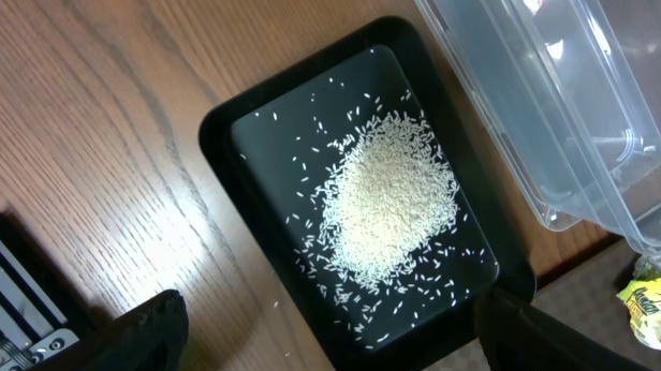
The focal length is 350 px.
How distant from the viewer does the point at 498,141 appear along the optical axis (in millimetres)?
318

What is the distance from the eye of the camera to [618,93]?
32.4cm

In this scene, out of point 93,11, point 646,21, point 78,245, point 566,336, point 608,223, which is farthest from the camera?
point 646,21

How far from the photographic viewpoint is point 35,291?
280 millimetres

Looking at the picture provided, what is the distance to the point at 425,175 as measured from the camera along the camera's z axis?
1.034ft

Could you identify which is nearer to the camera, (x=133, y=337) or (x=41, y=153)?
(x=133, y=337)

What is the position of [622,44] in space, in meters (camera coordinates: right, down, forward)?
(0.273, -0.132, 0.323)

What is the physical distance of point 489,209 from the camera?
0.312 meters

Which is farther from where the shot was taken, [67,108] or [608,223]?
[67,108]

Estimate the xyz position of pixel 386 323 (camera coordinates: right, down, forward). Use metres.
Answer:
(0.053, 0.130, 0.329)

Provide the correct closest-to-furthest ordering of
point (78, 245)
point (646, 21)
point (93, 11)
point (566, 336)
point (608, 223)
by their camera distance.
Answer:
1. point (566, 336)
2. point (608, 223)
3. point (93, 11)
4. point (78, 245)
5. point (646, 21)

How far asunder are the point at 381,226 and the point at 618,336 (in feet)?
0.914

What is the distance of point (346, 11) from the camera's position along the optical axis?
0.294 meters

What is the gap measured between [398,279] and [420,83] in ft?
0.581

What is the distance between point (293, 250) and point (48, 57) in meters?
0.255

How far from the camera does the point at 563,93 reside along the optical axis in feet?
0.721

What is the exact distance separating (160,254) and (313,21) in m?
0.241

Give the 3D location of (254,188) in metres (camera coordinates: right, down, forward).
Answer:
(-0.066, 0.002, 0.302)

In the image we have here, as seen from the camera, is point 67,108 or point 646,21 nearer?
point 67,108

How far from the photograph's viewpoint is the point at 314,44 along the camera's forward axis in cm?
29.5

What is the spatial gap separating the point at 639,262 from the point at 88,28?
1.776 feet

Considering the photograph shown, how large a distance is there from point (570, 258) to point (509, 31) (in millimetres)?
241

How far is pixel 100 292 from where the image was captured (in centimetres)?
30.4
